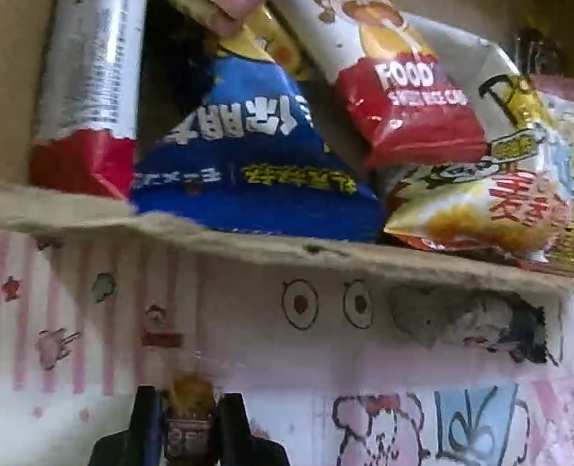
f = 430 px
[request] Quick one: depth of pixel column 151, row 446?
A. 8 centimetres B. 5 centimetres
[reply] A. 8 centimetres
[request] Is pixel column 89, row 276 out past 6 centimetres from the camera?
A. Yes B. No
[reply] A. Yes
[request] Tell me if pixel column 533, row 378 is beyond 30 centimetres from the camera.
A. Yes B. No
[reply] B. No
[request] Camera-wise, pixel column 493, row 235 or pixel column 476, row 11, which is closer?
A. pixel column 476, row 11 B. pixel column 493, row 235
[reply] B. pixel column 493, row 235
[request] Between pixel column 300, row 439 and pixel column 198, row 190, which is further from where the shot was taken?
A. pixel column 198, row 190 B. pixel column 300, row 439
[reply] B. pixel column 300, row 439
